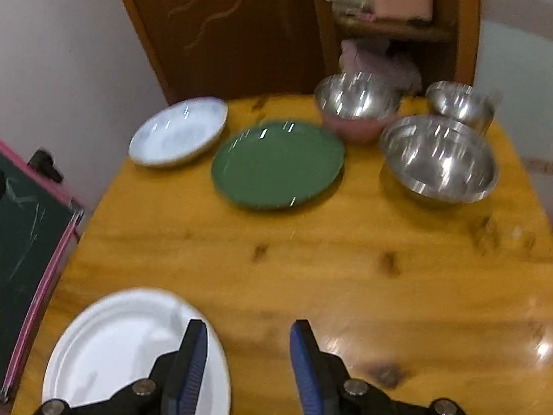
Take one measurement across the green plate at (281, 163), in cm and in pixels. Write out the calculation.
Real span ~ 17.8 cm
Opposite edges: (212, 178), (343, 150)
Span in the image = sqrt((343 - 212)**2 + (178 - 150)**2) = 134 px
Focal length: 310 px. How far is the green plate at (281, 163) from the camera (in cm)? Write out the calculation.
Depth = focal length * real span / span in the image = 310 * 17.8 / 134 = 41.2 cm
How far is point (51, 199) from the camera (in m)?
0.629
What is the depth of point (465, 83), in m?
0.560
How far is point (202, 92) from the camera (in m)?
1.490
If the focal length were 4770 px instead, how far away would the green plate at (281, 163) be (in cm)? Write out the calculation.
Depth = focal length * real span / span in the image = 4770 * 17.8 / 134 = 633.6 cm
